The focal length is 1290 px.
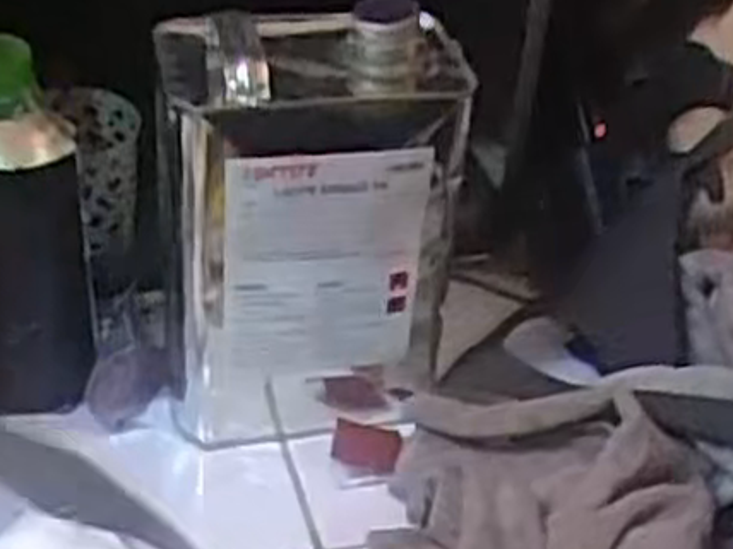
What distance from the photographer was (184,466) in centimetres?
77.9

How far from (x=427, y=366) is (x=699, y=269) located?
179 millimetres

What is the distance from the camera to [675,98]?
90.5 cm

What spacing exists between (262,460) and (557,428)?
18.4 centimetres

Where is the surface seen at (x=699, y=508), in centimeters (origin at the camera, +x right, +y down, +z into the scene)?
(17.5, 12.4, 68.0)

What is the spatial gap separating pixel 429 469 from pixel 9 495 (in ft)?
0.79

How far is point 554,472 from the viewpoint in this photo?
2.449 feet

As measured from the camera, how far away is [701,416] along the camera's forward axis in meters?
0.70

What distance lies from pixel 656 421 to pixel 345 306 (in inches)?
7.31

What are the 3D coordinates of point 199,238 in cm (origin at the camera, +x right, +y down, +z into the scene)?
(-9.2, -1.9, 71.6)

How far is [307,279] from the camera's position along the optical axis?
728mm

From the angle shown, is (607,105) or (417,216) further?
(607,105)

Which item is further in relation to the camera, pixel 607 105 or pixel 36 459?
pixel 607 105

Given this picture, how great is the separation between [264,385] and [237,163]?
175 mm

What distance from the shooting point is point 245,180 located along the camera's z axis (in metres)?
0.68

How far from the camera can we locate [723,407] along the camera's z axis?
70.0 centimetres

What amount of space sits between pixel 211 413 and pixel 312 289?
0.12 metres

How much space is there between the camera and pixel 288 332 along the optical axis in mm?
750

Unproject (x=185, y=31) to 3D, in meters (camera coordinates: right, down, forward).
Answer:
(-0.100, -0.133, 0.725)

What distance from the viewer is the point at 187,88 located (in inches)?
27.24
